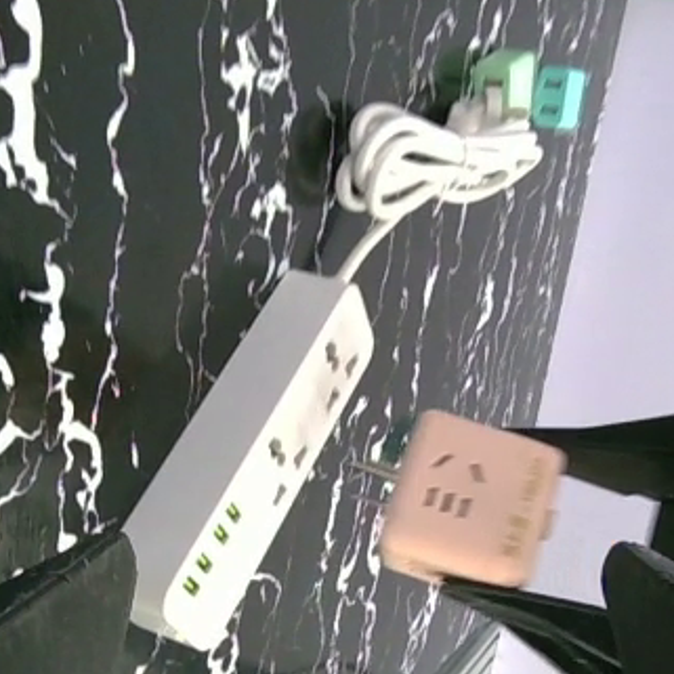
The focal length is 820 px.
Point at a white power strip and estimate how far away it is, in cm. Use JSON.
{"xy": [211, 513], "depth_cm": 29.2}
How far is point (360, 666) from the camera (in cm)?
57.3
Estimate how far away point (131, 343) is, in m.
0.275
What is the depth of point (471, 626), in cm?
85.3
